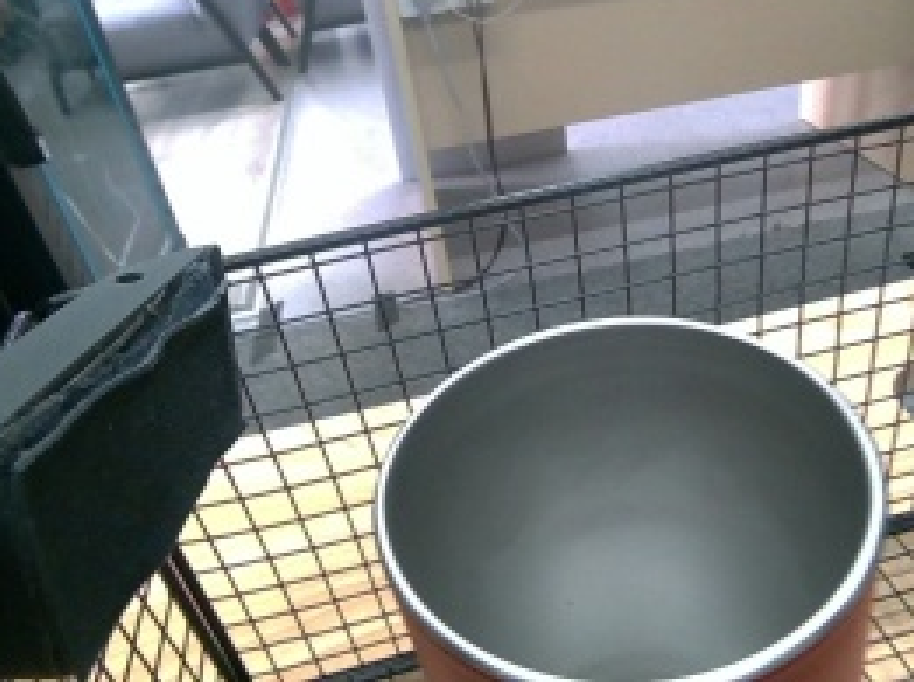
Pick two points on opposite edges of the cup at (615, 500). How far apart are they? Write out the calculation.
Physical size ≈ 8.5 cm
Opposite edges: (379, 500), (884, 500)
Size in the image = 884 − 379 = 505 px
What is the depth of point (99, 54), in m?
1.527
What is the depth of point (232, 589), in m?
0.296
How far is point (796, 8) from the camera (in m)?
1.553
